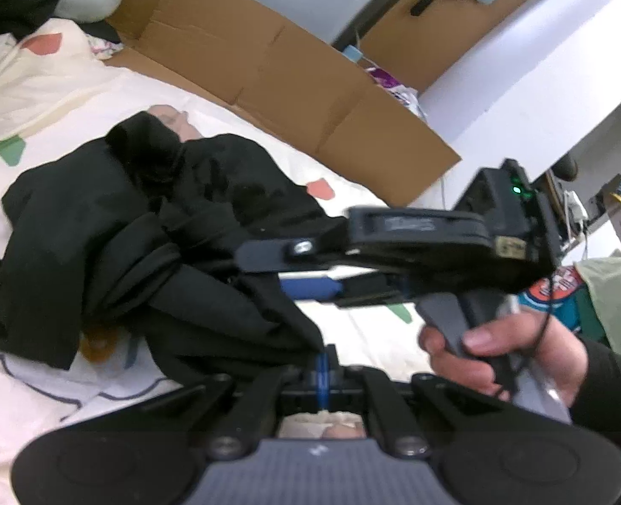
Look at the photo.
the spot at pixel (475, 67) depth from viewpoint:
630 millimeters
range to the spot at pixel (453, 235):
129 millimeters
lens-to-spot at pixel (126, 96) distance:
362 millimeters
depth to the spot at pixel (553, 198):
735 millimeters
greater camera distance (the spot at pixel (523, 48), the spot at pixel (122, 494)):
the spot at pixel (523, 48)
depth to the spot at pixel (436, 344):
168 millimeters
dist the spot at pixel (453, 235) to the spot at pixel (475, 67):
787 millimeters
